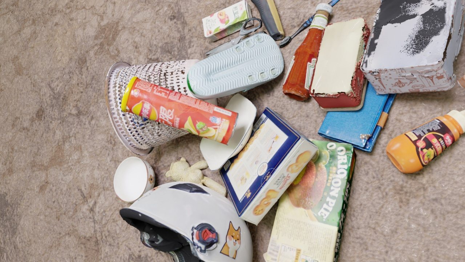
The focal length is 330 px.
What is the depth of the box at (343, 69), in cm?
63.1
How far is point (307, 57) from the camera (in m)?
0.673
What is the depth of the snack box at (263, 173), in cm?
65.2
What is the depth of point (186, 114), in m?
0.612
